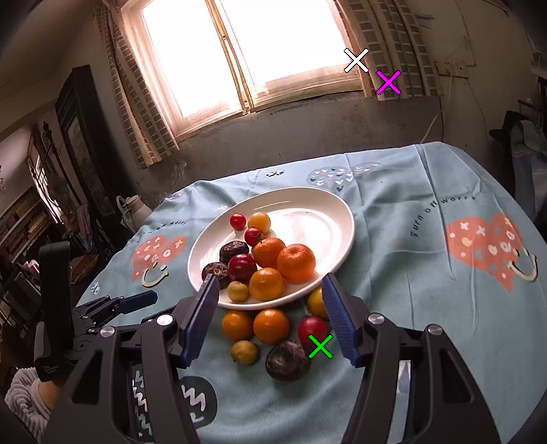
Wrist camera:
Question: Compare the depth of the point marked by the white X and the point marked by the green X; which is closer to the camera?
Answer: point marked by the green X

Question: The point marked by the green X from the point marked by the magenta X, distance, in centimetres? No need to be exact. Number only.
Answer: 79

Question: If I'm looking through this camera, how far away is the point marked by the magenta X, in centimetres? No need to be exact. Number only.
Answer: 54

